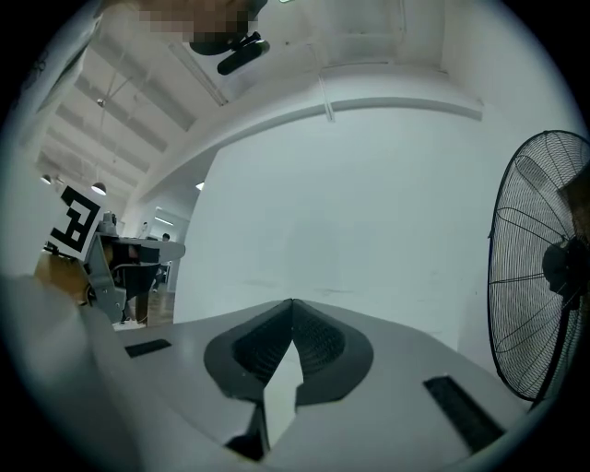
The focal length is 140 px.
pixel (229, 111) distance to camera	1361 millimeters
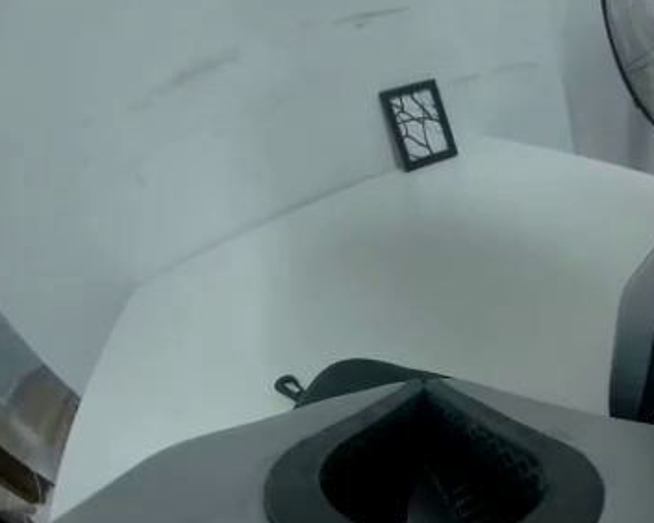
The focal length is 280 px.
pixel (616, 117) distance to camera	488 millimeters
